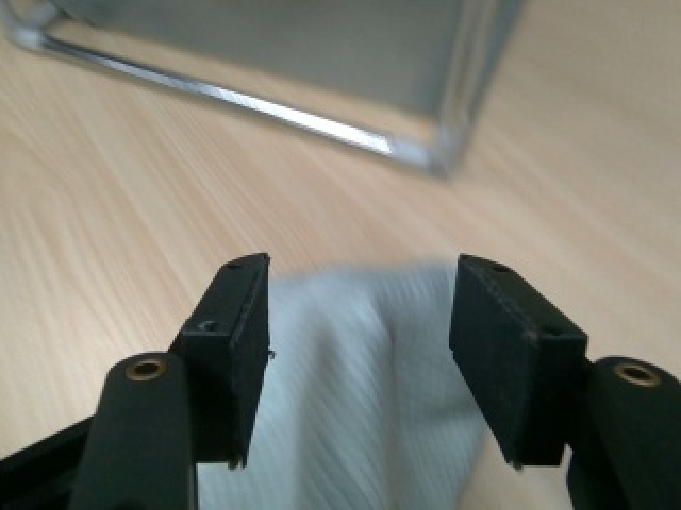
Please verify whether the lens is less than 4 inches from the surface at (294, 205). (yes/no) no
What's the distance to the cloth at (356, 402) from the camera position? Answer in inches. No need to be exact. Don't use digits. six inches
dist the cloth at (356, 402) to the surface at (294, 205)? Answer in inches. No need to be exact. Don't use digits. four inches
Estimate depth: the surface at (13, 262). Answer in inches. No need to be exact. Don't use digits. seven inches
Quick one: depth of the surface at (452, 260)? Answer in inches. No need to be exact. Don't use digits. seven inches
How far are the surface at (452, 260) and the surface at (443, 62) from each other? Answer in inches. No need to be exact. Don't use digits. five inches
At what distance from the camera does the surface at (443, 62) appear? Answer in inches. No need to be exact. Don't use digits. ten inches
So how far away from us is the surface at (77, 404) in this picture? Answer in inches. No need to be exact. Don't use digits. six inches
